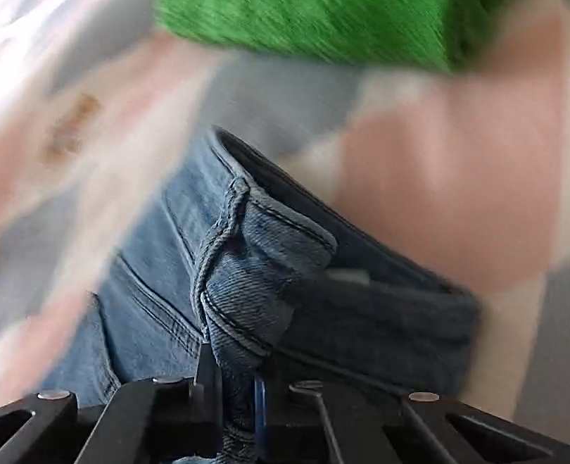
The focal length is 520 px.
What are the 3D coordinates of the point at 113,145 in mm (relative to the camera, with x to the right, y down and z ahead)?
(-140, -72, 409)

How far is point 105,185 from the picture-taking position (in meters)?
0.389

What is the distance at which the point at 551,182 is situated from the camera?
0.203 m

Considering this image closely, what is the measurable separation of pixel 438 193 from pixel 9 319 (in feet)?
1.161

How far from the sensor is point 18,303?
1.292 ft

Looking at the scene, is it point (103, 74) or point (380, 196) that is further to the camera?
point (103, 74)

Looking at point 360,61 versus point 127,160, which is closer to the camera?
point 360,61

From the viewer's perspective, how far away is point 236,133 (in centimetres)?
32.7

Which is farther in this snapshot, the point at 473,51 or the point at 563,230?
the point at 473,51

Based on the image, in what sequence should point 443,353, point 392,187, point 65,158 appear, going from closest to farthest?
point 443,353 < point 392,187 < point 65,158

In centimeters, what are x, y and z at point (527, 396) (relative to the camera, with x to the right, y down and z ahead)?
(8.8, 5.8, 16.8)

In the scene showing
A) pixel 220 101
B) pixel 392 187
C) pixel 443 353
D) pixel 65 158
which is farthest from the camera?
pixel 65 158

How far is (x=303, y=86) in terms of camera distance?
315 mm

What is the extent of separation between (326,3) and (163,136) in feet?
0.521

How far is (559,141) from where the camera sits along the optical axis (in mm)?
209

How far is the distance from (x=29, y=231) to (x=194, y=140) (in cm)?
19.9

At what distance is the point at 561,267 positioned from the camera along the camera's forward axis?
0.605ft

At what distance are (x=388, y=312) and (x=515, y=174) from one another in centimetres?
9.3

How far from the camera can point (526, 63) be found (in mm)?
235

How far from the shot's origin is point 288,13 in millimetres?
296

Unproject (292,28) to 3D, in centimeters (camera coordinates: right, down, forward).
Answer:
(0.6, -12.2, 29.7)

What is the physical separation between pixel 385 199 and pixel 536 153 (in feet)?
0.250

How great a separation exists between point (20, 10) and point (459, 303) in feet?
3.287
